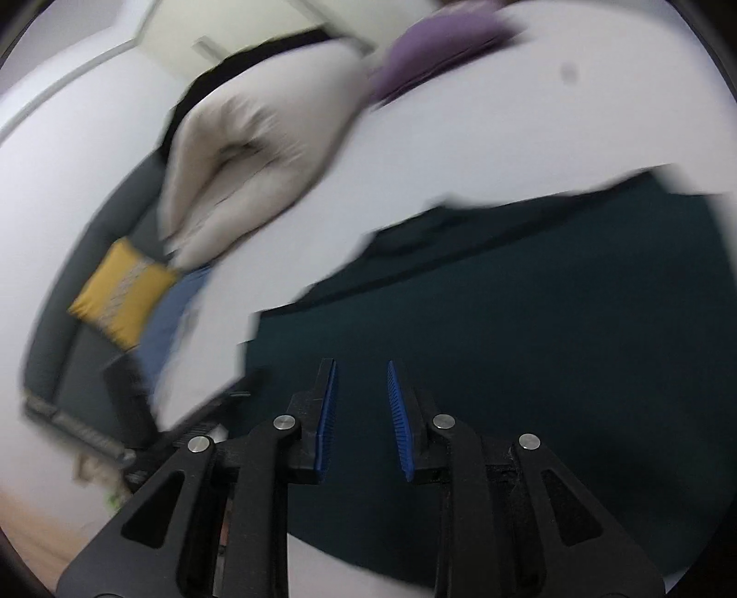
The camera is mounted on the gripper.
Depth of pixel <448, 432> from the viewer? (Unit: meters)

Approximately 0.072 m.

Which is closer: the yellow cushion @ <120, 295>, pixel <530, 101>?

Pixel <530, 101>.

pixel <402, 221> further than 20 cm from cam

Yes.

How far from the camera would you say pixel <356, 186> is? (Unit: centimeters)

Approximately 44.1 cm.

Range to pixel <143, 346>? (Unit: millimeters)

Approximately 866 mm.

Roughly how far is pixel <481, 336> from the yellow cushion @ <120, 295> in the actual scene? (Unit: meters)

Approximately 1.342 m.

